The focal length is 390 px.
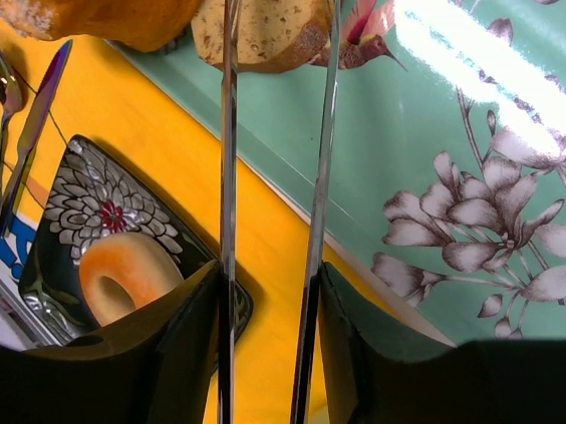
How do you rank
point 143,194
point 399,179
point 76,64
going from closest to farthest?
point 399,179 → point 143,194 → point 76,64

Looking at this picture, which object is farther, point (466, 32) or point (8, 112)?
point (8, 112)

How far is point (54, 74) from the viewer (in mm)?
320

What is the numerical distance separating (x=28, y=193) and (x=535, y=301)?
16.09 inches

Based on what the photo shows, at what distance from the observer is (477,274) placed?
0.215 metres

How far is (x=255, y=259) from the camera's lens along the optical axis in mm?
268

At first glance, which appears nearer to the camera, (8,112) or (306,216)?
(306,216)

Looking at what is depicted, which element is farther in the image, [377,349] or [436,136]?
[436,136]

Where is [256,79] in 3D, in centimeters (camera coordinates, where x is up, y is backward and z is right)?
(8.3, -24.8, -1.7)

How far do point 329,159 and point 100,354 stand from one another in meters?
0.190

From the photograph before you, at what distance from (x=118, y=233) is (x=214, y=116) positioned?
0.367 ft

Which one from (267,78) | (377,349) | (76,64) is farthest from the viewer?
(76,64)

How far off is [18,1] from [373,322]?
0.218 meters

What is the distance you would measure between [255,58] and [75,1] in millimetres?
90

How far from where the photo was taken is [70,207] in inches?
12.77

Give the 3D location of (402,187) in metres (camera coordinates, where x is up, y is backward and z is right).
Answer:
(0.014, -0.223, 0.068)

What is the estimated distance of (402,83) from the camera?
0.213 meters

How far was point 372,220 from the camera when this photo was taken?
23.4 centimetres

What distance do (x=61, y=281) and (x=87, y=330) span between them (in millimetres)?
51

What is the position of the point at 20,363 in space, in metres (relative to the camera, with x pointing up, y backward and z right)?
(-0.016, -0.040, -0.027)

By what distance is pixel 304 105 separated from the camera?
0.783 feet

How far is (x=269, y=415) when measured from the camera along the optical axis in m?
0.292

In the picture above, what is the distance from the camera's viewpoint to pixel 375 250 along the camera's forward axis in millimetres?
236
